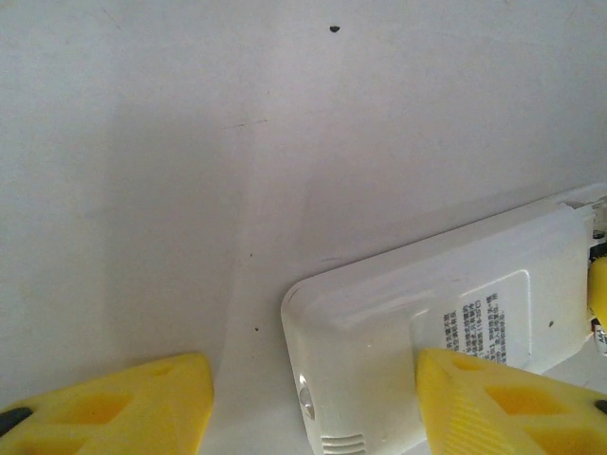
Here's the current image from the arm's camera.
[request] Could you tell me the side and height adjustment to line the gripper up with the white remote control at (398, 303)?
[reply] 20 mm to the right and 20 mm up
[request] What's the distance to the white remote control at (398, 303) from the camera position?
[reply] around 84 mm
